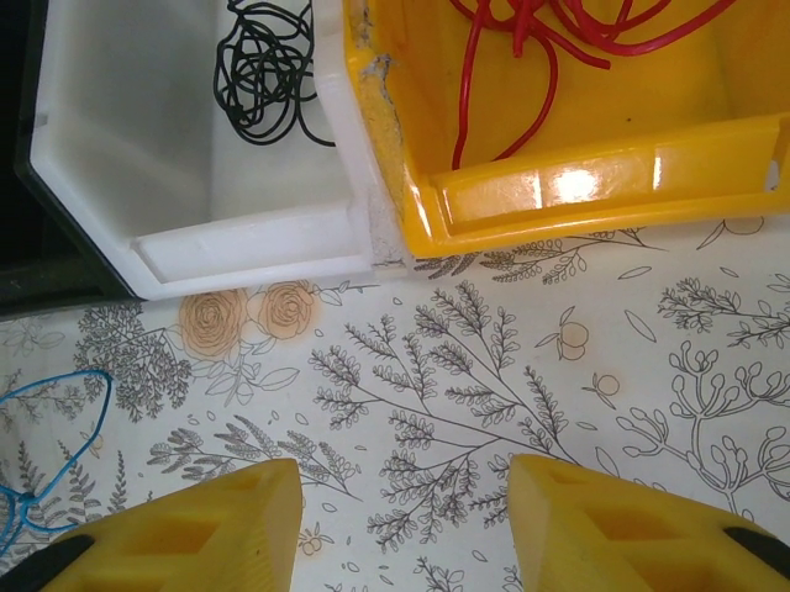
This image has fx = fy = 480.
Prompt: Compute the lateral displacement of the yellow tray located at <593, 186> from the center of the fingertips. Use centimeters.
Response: Right: 5.6cm.

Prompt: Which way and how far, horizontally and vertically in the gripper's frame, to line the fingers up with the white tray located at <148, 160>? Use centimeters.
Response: Left: 10.6cm and up: 3.8cm.

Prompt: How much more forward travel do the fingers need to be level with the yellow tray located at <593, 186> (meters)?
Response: 0.070m.

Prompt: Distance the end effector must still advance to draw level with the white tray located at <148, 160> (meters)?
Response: 0.139m.

